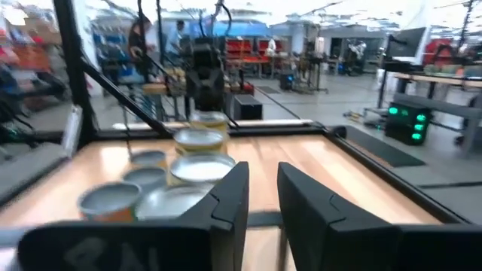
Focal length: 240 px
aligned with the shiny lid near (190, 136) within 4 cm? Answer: no
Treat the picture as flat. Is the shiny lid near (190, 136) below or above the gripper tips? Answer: above
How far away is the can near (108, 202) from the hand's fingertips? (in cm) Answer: 22.7 cm
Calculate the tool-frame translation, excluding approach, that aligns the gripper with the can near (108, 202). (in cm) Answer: left 15.8 cm, down 10.6 cm
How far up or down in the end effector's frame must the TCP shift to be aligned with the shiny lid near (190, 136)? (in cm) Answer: down 6.4 cm
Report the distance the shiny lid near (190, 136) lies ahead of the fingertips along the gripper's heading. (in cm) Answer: 21.6 cm
